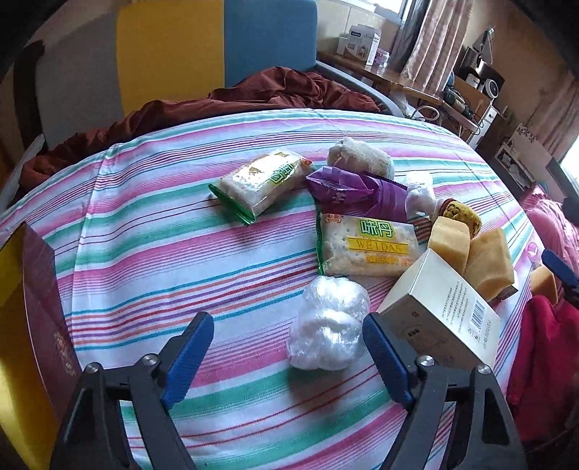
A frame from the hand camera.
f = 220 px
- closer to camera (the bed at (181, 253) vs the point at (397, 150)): The bed at (181, 253)
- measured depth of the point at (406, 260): 17.0 cm
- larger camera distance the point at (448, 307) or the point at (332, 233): The point at (332, 233)
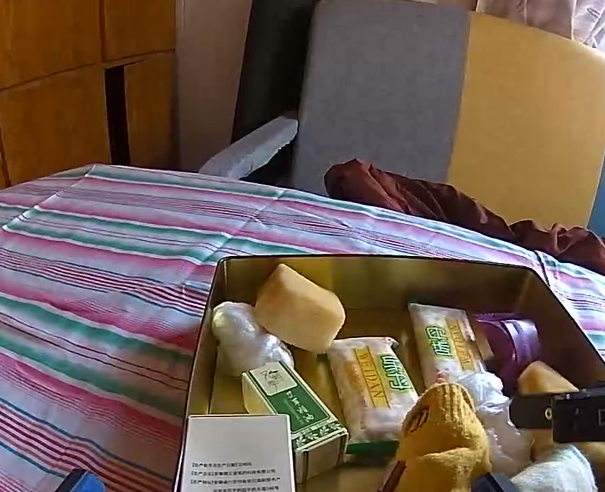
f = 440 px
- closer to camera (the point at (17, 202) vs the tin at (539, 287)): The tin at (539, 287)
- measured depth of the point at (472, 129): 96.6 cm
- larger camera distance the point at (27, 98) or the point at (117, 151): The point at (117, 151)
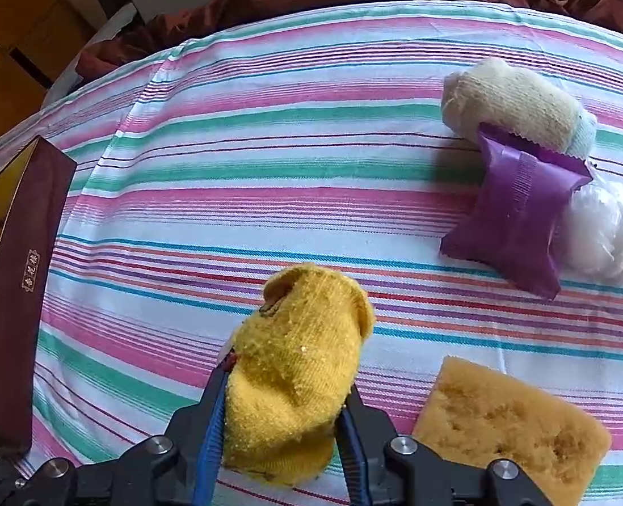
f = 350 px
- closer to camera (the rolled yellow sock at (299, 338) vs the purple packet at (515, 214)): The rolled yellow sock
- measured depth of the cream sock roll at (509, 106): 12.9 cm
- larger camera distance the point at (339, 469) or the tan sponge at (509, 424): The point at (339, 469)
